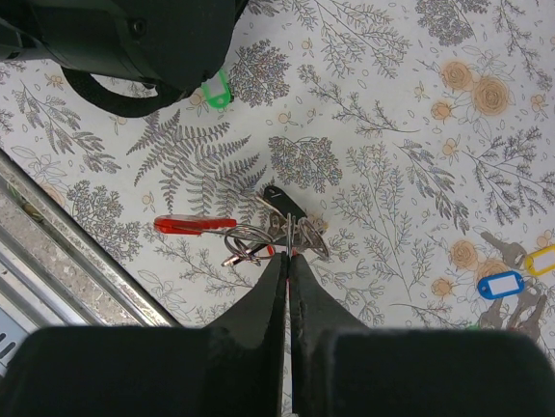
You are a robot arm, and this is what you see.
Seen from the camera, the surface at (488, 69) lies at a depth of 37.0 centimetres.
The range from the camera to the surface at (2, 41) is 14.2 centimetres.
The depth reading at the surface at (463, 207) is 36.7 centimetres.
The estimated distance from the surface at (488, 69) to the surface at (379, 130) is 13.2 centimetres.
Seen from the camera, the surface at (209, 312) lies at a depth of 34.5 centimetres.
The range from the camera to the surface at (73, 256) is 33.5 centimetres.
